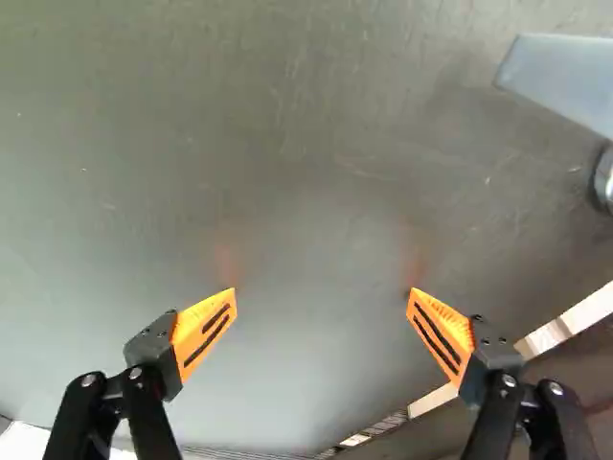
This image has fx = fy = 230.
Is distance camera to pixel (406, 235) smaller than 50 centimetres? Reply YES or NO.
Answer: YES.
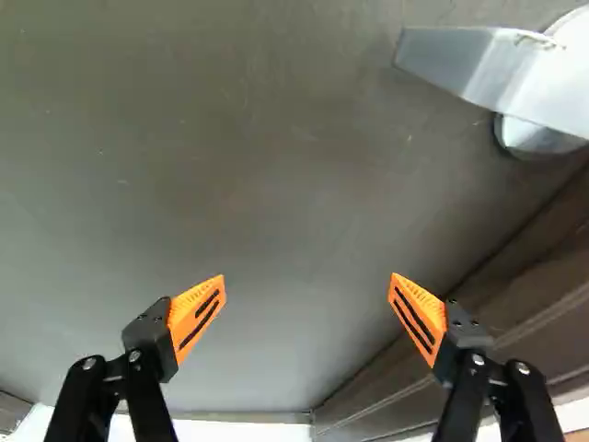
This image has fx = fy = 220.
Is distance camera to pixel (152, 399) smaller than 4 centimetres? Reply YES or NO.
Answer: NO.
